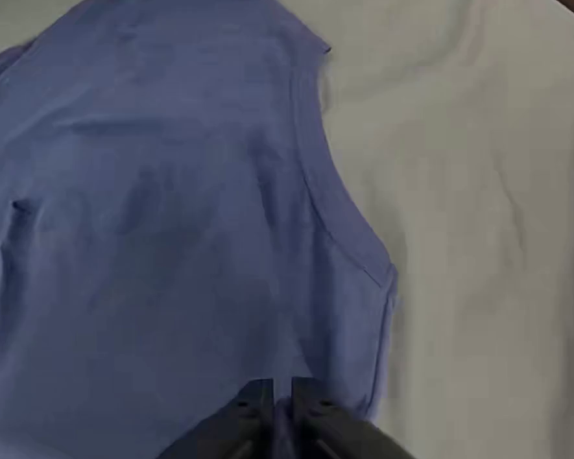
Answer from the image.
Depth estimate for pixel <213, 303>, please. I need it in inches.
6.4

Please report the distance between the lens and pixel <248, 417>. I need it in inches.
3.2

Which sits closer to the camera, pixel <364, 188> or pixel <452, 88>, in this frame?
pixel <364, 188>

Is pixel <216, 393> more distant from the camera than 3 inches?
yep

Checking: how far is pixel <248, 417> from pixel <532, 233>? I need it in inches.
7.0

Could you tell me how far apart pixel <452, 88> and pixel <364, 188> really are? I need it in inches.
4.4

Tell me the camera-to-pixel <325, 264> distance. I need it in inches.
6.5

